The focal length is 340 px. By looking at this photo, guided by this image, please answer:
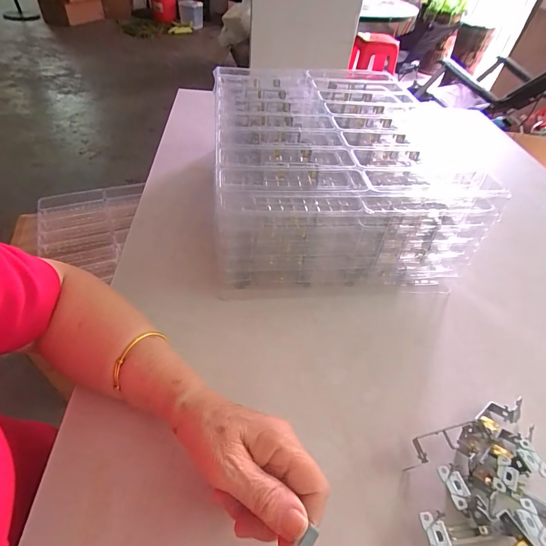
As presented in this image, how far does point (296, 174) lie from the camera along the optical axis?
1.388 feet

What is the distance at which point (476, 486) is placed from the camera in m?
0.312

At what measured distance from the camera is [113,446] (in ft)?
1.046

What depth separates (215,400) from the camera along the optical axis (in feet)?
0.925

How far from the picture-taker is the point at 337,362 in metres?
0.406

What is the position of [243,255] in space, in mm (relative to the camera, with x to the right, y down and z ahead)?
(-37, -22, 421)

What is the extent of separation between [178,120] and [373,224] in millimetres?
625

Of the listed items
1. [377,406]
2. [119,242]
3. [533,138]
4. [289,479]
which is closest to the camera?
[289,479]

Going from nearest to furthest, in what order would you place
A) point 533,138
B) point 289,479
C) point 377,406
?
point 289,479 → point 377,406 → point 533,138

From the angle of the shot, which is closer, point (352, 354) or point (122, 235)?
point (352, 354)

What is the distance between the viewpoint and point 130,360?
1.012ft

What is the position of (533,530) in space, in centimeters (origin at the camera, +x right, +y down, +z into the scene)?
(21.9, 21.7, 28.4)

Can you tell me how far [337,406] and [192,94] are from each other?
897 millimetres

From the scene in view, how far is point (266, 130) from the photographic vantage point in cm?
48.1

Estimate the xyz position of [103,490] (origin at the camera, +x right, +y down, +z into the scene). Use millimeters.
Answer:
(-150, 192, 298)

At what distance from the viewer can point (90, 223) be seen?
0.898 m

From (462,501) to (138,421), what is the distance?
0.302 meters

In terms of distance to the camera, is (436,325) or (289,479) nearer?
(289,479)

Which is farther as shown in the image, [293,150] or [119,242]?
[119,242]

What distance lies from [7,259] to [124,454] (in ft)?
0.666

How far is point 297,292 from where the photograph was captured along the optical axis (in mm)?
475

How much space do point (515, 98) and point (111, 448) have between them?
2798mm

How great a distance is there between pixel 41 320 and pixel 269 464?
0.824ft
